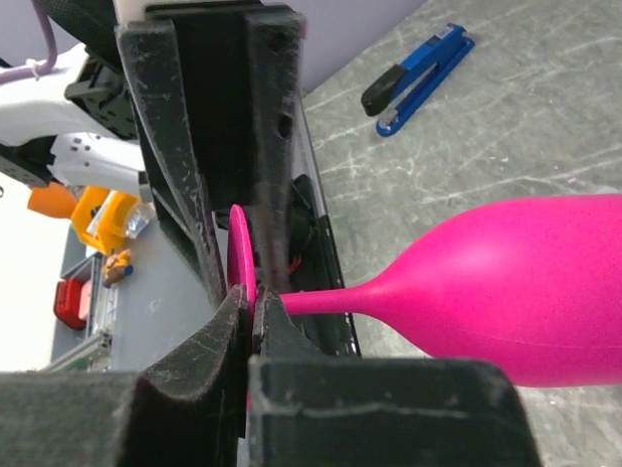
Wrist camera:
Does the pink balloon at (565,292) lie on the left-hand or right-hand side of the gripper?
The side of the gripper that the pink balloon at (565,292) is on is the right.
